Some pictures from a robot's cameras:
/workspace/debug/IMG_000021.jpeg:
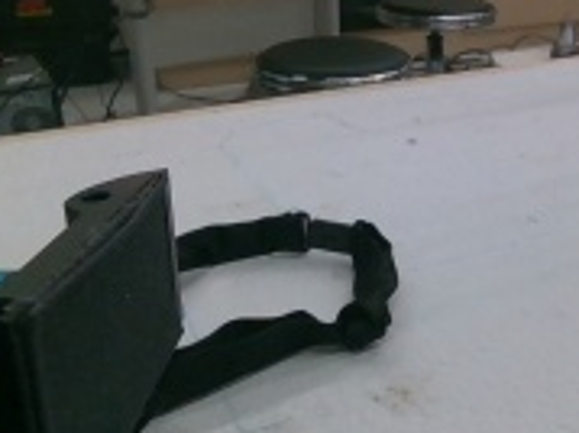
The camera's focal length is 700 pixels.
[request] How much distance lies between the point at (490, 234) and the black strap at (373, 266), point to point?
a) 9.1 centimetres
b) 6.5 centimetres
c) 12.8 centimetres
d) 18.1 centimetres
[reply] b
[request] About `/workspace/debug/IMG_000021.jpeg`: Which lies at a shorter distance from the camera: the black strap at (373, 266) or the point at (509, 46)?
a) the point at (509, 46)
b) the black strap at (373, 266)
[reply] b
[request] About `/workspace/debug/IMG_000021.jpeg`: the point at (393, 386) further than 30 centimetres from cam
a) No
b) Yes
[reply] a
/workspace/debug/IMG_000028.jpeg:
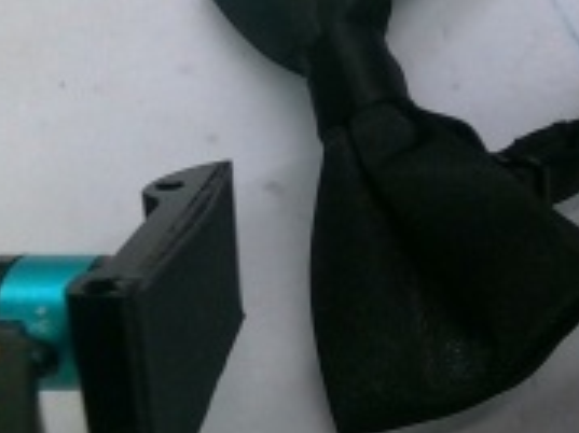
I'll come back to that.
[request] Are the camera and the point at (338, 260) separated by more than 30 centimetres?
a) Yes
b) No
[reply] b
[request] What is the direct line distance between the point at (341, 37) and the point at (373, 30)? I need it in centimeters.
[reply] 0.7 centimetres
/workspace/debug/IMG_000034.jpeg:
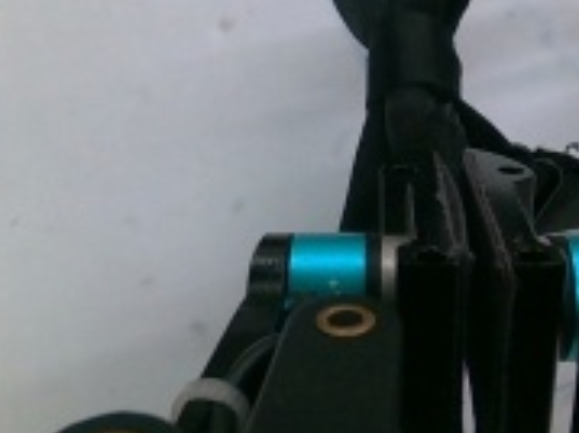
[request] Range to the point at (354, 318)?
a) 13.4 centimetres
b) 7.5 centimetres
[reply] b
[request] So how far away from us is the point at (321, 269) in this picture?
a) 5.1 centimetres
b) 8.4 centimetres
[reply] b
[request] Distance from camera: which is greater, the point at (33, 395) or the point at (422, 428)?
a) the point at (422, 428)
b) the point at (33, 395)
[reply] b
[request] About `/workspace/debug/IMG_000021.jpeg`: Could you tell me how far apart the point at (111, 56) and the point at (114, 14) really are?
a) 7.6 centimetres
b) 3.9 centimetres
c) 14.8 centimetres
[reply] c
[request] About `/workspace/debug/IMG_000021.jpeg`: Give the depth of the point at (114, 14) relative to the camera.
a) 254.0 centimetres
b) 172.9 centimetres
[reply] a
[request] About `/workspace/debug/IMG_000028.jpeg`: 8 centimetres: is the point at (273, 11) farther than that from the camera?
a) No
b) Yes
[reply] b
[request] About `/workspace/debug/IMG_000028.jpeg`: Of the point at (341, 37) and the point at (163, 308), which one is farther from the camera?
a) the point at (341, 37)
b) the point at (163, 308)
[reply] a
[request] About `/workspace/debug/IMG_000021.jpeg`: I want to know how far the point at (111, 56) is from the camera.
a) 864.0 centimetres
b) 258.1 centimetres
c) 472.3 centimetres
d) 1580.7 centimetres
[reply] b
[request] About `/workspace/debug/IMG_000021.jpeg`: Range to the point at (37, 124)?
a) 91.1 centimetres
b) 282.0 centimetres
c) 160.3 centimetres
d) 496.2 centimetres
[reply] c
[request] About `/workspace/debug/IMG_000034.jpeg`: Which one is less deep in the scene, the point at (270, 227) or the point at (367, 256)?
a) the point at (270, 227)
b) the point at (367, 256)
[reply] b
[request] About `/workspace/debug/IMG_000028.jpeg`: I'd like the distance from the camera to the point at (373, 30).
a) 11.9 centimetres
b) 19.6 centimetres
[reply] a
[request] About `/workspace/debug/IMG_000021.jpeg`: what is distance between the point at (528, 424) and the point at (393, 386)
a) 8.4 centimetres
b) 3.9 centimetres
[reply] b
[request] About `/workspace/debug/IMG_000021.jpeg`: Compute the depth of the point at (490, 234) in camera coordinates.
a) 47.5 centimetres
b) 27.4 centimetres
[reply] b
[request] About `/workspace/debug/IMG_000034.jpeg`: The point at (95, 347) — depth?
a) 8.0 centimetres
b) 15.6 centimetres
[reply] b
